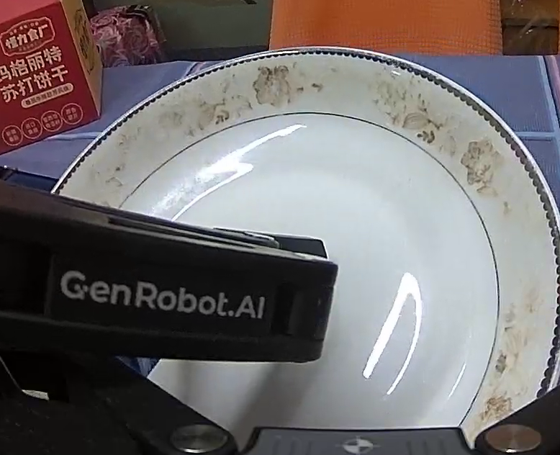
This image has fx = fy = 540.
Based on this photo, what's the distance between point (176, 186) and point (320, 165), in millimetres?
51 millimetres.
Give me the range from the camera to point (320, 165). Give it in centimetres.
16.9 centimetres.
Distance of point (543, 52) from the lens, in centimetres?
89.8 centimetres.
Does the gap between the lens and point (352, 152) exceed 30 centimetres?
No.
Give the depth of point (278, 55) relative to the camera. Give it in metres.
0.172 metres.
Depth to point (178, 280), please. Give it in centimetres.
7.7 centimetres.
